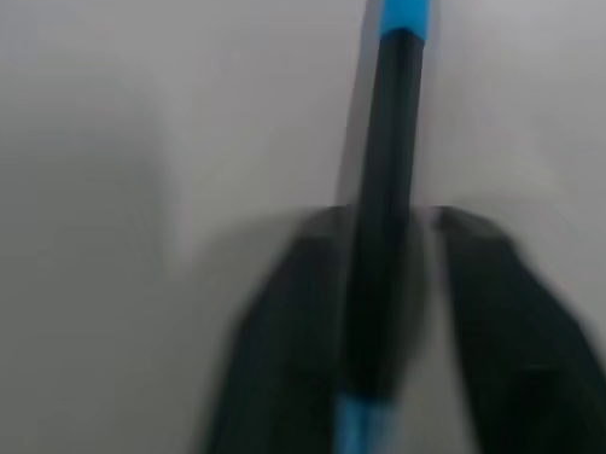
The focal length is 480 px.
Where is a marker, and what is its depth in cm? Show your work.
Location: (372, 341)
Edges: (358, 197), (409, 201)
Size in pixels = √((409 - 358)² + (201 - 197)²) = 51 px
True size ≈ 1.0 cm
Depth = focal length · true size / size in pixels = 480 · 1.0 / 51 = 9.4 cm
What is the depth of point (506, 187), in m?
0.112
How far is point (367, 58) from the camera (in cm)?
11.6
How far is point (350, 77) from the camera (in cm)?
11.5
